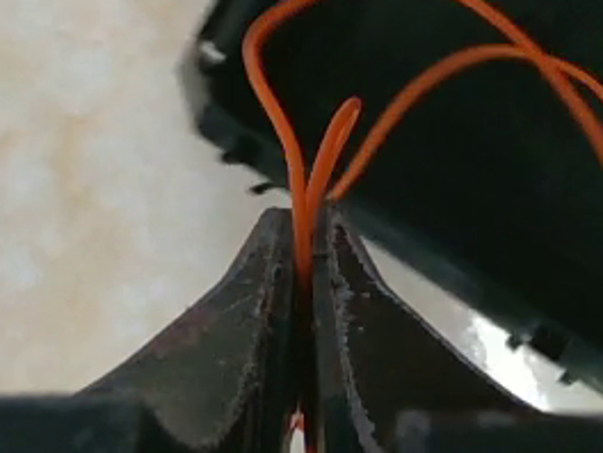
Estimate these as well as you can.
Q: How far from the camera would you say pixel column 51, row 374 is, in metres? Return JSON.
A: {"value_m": 0.360}
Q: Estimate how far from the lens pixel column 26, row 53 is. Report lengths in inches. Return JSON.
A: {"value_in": 13.9}
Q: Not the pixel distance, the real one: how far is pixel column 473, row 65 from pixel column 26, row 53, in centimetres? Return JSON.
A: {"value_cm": 18.0}
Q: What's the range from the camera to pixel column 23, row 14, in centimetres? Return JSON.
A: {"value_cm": 35.3}
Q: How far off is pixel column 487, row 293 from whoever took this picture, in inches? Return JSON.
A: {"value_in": 8.3}
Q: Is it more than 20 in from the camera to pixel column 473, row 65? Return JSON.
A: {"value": false}
